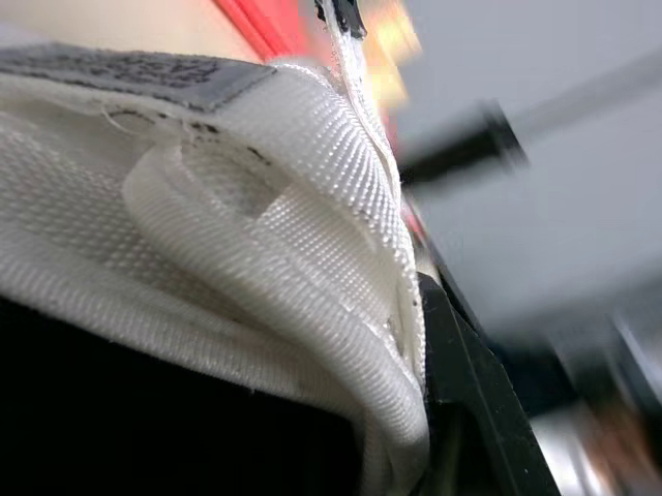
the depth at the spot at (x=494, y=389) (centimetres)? about 6.0 centimetres
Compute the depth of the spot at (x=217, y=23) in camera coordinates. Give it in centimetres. about 29.5 centimetres
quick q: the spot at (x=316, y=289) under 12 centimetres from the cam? yep
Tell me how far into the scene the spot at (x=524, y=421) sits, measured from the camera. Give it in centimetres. about 5.8 centimetres
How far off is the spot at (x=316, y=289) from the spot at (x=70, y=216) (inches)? about 1.3 inches
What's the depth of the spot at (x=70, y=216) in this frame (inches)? about 2.0 inches
